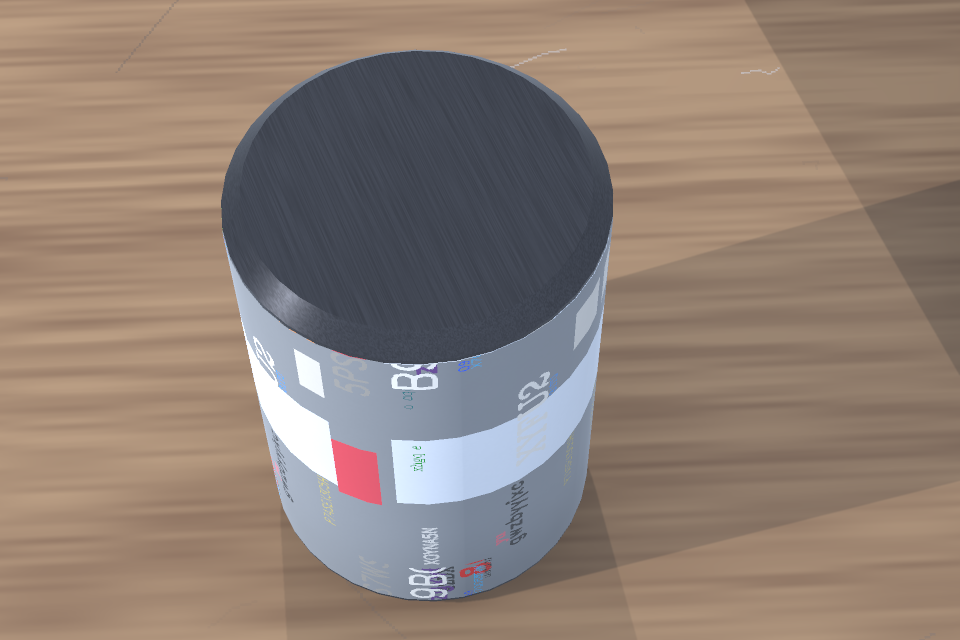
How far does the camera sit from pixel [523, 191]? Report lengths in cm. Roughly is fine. 32 centimeters
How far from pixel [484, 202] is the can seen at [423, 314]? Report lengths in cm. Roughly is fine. 3 centimeters
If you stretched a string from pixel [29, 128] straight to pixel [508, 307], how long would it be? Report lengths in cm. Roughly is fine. 22 centimeters
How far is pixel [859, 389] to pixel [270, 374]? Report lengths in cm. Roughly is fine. 16 centimeters
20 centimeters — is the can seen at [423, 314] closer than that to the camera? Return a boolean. false
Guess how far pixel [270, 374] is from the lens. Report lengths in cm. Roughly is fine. 33 centimeters
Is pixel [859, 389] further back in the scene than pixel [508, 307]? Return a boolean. true
